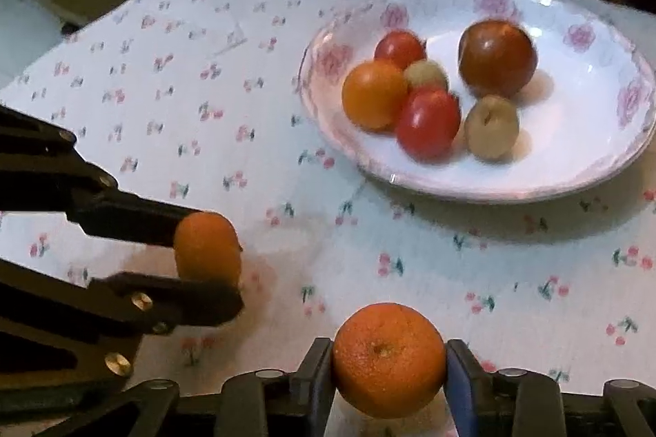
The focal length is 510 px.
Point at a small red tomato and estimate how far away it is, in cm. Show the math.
Location: (430, 120)
Endpoints: (415, 158), (442, 89)
Size in pixels = √((442 − 415)² + (158 − 89)²) = 74 px
True size ≈ 3.4 cm
Distance = focal length × true size / size in pixels = 510 × 3.4 / 74 = 23.4 cm
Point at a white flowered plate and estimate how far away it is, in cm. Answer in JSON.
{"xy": [587, 107], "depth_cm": 25.4}
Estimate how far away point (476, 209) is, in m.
0.226
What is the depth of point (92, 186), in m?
0.154
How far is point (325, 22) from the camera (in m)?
0.328
